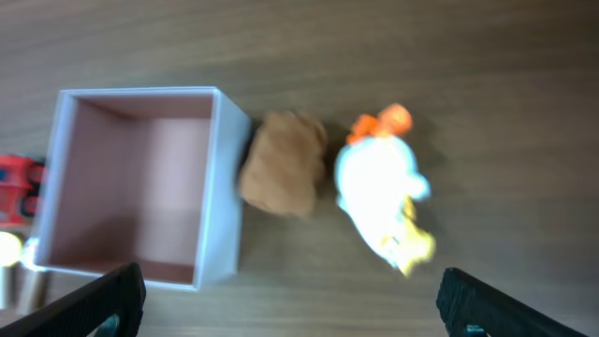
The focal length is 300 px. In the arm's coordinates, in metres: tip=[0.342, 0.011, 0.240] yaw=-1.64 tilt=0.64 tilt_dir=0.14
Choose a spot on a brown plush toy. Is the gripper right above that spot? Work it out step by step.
Brown plush toy: at (284, 167)
Going straight down, the gripper lands at: (332, 241)
Offset right in the image: about -0.039 m
Offset up in the image: about 0.070 m
Image right, in the arm's axes = (cos(yaw), sin(yaw)) = (cos(-1.64), sin(-1.64)) = (-0.069, -0.998)
Image up, in the arm's axes = (-sin(yaw), cos(yaw)) = (0.998, -0.069)
Move = offset right * image right + offset up * image up = -0.039 * (-0.069, -0.998) + 0.070 * (0.998, -0.069) = (0.073, 0.034) m
Goal = tip + move = (0.342, 0.011) + (0.073, 0.034) = (0.415, 0.045) m
Length of the move = sqrt(0.073^2 + 0.034^2) = 0.081 m
Lined up (within 0.02 m)? 0.081 >= 0.02, so no
